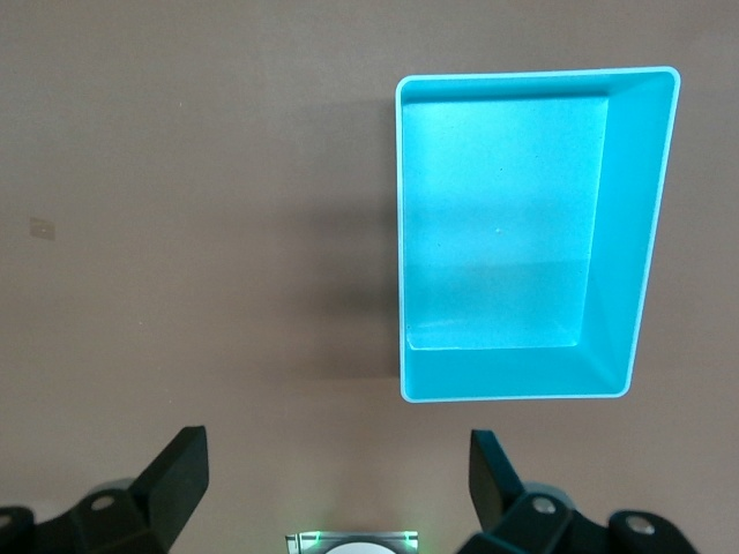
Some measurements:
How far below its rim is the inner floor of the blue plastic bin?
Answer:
9.7 cm
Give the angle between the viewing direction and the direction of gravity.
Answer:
18°
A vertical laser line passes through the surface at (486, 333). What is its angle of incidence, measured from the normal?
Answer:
1°
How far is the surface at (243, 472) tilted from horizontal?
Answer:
0°
